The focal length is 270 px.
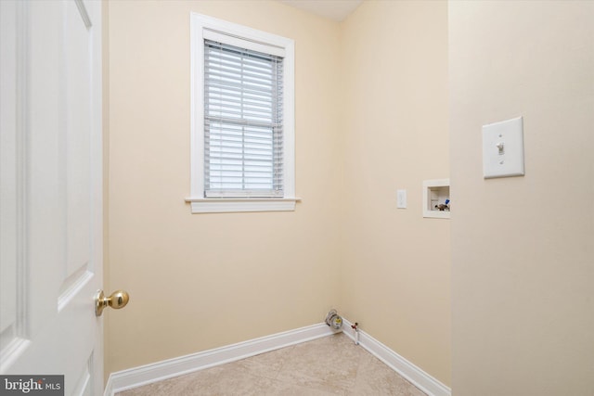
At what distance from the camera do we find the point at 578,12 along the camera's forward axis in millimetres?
495

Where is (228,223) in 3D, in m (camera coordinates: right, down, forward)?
(-0.48, 0.18, 1.90)

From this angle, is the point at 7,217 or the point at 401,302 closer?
the point at 7,217

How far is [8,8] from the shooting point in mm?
324

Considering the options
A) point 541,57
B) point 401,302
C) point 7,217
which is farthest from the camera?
point 401,302

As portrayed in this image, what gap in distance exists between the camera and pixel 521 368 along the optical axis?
576 mm

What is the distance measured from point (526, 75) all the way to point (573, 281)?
0.42 m

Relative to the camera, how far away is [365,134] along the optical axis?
2.06m

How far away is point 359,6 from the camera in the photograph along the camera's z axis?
2.10 m

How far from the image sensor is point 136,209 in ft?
5.37

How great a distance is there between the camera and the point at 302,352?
1957 millimetres

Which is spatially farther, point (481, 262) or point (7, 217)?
point (481, 262)

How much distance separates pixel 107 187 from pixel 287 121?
127cm

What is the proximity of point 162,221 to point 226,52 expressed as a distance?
4.15 ft

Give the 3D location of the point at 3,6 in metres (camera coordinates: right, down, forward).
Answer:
(-0.35, -0.23, 0.32)

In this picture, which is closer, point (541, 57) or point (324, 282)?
point (541, 57)

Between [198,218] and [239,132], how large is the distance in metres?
0.69

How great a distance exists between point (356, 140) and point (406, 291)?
116cm

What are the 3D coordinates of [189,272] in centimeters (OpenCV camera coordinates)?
(-71, 49, 178)

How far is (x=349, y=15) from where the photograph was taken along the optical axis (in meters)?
2.21

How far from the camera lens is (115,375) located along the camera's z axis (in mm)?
1565

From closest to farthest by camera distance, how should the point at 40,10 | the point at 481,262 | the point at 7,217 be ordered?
the point at 7,217
the point at 40,10
the point at 481,262

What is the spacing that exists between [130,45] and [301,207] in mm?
1528
